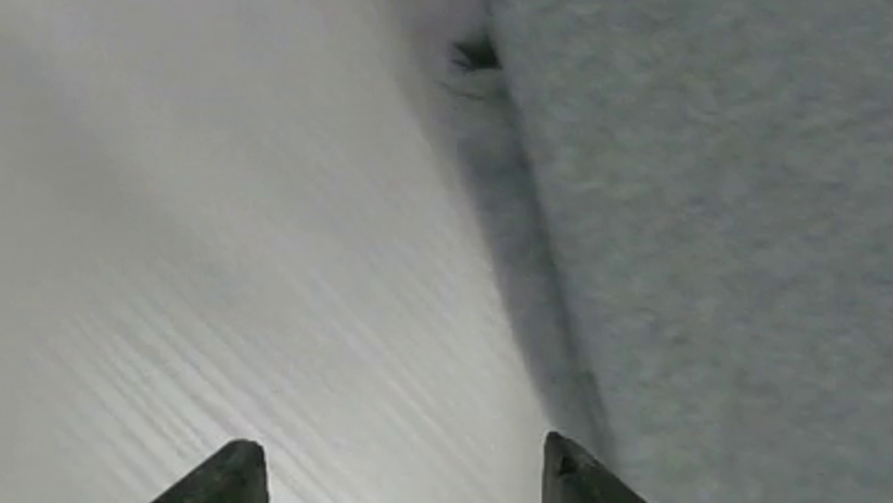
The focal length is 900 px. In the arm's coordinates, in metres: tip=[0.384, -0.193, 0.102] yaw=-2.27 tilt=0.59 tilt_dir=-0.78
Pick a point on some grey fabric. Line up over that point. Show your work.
Grey fabric: at (809, 67)
Spot straight below the gripper: (387, 332)
Error right in the picture ≈ 0.101 m
Error up in the picture ≈ 0.064 m
Picture right, in the arm's axes = (cos(yaw), sin(yaw)) = (cos(-2.27), sin(-2.27)) = (-0.644, -0.765)
Picture up, in the arm's axes = (-sin(yaw), cos(yaw)) = (0.765, -0.644)
Move = error right × picture right + error up × picture up = 0.101 × (-0.644, -0.765) + 0.064 × (0.765, -0.644) = (-0.016, -0.118) m
Target = tip + move = (0.384, -0.193) + (-0.016, -0.118) = (0.368, -0.311) m
Length of the move = √((-0.016)² + (-0.118)²) = 0.119 m
Lined up already (within 0.02 m)? 0.119 ≥ 0.02, so no
